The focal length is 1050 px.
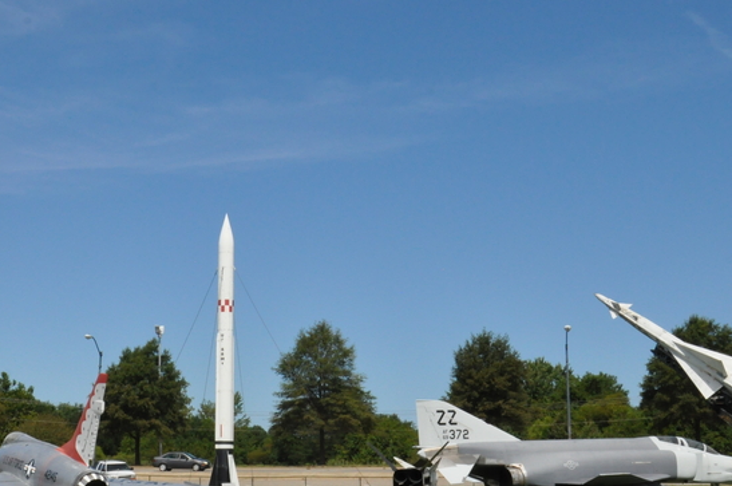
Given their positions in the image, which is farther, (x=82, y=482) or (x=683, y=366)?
(x=82, y=482)

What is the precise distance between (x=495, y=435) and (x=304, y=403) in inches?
1521

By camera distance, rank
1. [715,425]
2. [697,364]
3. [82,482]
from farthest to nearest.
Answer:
1. [715,425]
2. [82,482]
3. [697,364]

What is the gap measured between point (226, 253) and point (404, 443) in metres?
37.1

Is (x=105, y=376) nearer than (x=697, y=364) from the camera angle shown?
No

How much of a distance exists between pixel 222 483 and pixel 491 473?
10673 millimetres

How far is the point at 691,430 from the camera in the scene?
68.1 m

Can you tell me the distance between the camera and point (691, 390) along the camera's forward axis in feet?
214

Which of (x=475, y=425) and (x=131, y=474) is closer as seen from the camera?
(x=475, y=425)

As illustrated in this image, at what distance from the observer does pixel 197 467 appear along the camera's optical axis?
71079mm

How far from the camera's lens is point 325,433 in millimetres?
78449

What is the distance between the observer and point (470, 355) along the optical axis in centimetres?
7285

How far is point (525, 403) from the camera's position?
72.2 meters

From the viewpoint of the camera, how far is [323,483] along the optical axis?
56915 millimetres

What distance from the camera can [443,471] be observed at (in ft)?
128

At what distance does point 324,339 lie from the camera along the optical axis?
78.8m

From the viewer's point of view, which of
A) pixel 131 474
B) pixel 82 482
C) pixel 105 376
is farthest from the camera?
pixel 131 474

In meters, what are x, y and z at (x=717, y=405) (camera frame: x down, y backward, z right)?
(3.51, -23.24, 7.59)

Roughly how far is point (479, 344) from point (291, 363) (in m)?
14.5

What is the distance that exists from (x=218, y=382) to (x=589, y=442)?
1480 centimetres

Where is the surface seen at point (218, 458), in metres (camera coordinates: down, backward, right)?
(8.61, -41.42, -5.89)

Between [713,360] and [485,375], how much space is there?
48.7 metres

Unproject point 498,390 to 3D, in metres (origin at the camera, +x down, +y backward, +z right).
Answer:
(9.93, -71.21, 8.85)
